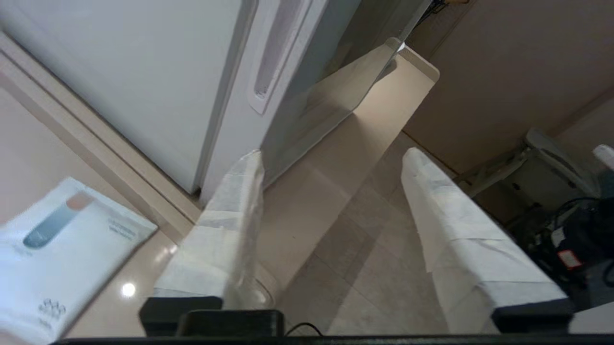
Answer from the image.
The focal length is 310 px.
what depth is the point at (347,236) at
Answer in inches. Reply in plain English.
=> The range from the camera to the point at (347,236) is 63 inches.
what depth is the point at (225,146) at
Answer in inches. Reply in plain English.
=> The range from the camera to the point at (225,146) is 11 inches.
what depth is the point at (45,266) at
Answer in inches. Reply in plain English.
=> The range from the camera to the point at (45,266) is 10 inches.
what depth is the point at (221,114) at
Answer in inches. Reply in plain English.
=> The range from the camera to the point at (221,114) is 10 inches.
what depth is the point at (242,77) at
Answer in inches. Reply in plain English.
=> The range from the camera to the point at (242,77) is 8 inches.
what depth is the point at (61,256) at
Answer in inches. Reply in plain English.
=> The range from the camera to the point at (61,256) is 11 inches.
